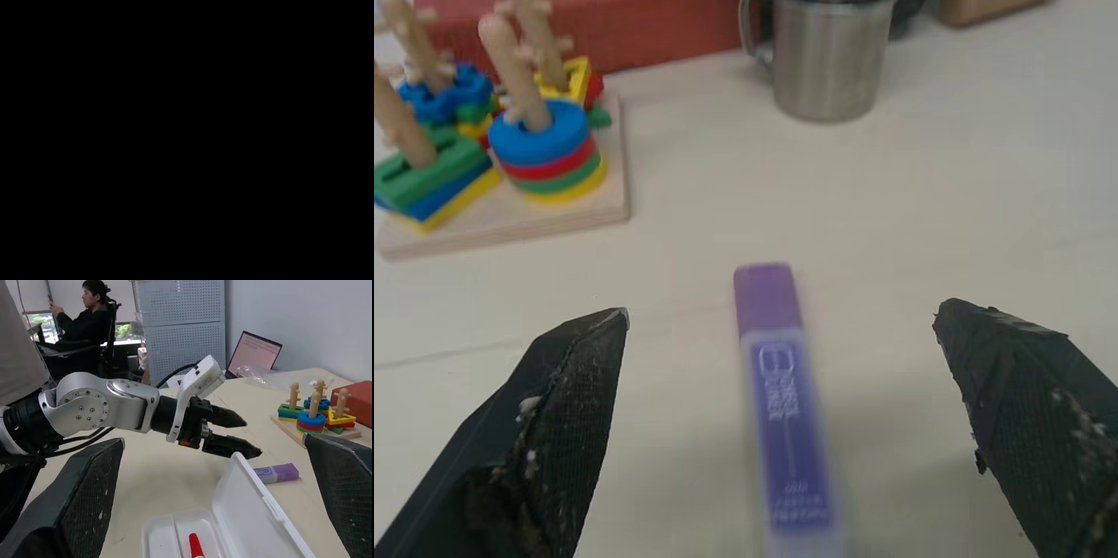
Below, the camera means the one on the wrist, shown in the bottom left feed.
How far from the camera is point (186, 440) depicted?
34.0cm

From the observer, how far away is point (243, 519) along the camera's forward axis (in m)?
0.273

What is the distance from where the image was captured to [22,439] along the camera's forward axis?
11.03 inches

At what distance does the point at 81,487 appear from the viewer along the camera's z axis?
66 millimetres

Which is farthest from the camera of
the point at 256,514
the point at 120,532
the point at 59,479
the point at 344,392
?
the point at 344,392

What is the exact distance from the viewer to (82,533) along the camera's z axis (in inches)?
2.59

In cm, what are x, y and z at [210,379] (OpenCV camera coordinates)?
(2.9, -4.6, 30.8)

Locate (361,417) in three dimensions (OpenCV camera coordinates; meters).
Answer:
(0.368, -0.003, 0.536)

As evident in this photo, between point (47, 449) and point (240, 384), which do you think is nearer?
point (47, 449)

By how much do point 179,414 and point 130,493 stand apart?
154 mm

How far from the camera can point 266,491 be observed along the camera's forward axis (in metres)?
0.241

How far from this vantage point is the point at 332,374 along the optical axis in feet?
2.659

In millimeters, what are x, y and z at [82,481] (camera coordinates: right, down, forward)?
(-27, 16, 67)

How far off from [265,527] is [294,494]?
158 millimetres

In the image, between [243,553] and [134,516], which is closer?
[243,553]

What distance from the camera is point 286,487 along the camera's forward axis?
38.5 centimetres

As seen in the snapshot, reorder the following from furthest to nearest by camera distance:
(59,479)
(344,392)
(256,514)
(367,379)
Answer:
(367,379) → (344,392) → (256,514) → (59,479)

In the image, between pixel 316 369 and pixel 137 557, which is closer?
pixel 137 557

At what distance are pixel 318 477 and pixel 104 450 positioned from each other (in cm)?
7.5

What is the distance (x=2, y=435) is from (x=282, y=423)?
1.577ft

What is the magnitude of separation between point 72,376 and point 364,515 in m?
0.290

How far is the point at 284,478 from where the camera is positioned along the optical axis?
0.390 meters

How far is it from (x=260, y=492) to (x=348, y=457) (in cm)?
18.6
